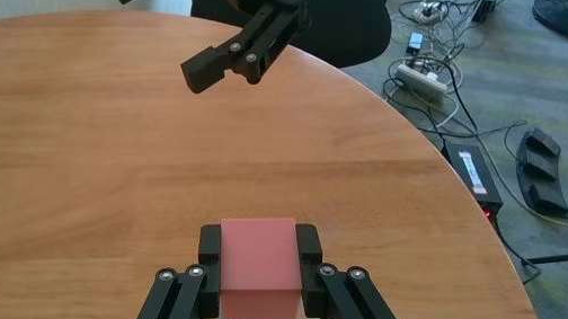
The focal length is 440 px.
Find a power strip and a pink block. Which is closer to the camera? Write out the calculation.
Power strip: at (433, 90), depth: about 155.5 cm
Pink block: at (260, 255), depth: about 15.7 cm
Comparison: 15.7 < 155.5
Answer: pink block
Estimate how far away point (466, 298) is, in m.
0.259
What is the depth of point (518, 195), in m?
1.285
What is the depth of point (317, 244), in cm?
15.6
